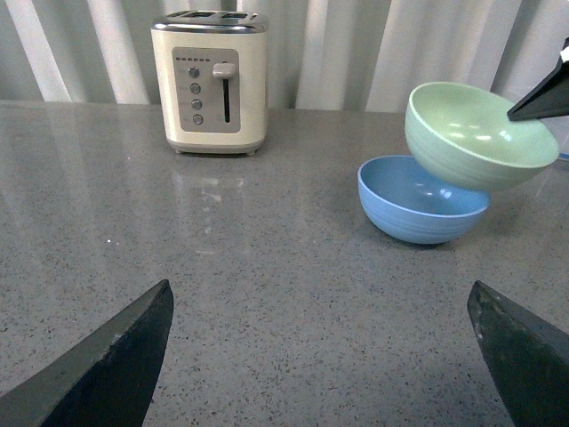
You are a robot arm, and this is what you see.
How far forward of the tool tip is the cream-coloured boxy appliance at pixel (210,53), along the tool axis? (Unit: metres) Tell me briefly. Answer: The cream-coloured boxy appliance at pixel (210,53): 0.418m.
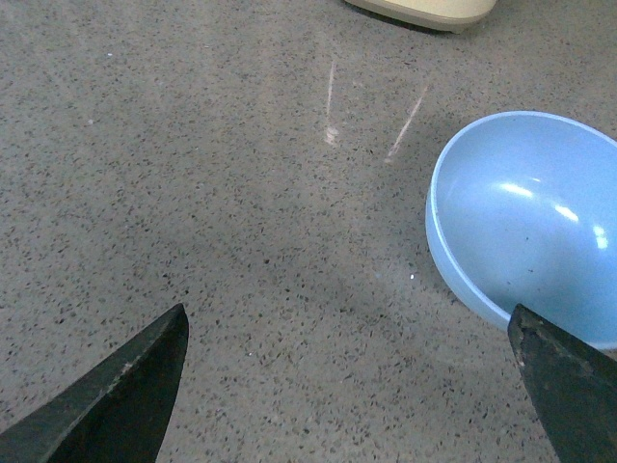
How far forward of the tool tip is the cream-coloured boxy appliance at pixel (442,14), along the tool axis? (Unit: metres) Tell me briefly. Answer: The cream-coloured boxy appliance at pixel (442,14): 0.276m.
